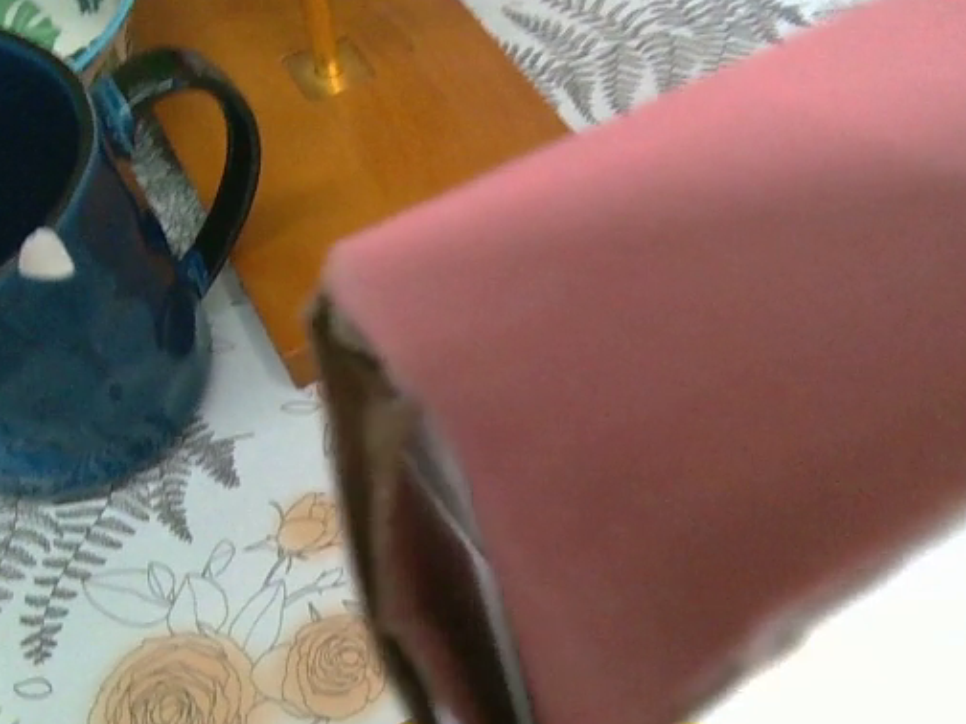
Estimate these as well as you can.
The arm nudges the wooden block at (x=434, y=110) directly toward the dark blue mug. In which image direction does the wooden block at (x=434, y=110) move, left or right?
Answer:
left
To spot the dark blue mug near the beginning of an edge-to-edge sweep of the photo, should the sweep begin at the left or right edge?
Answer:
left
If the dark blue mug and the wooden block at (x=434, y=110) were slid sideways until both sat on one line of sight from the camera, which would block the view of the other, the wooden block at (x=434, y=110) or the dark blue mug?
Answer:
the dark blue mug
